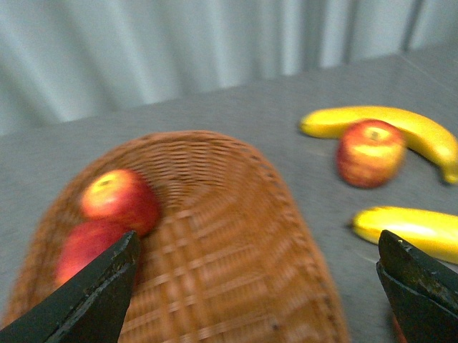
Input: To push the curved banana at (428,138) away from the red apple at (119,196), should I put my hand on the right or left side of the curved banana, as seen from the camera?
Output: Left.
Input: Turn the picture a quarter turn clockwise: would the curved banana be above or below the red apple?
Output: Below.
Input: If detections are sorted by top-left-origin y in descending order, which comes first, the red apple or the curved banana?
Output: The red apple.
Input: For a loop over y counting up from 0 in top-left-origin pixel coordinates, which is reached first, the curved banana or the red apple?
Output: The curved banana.
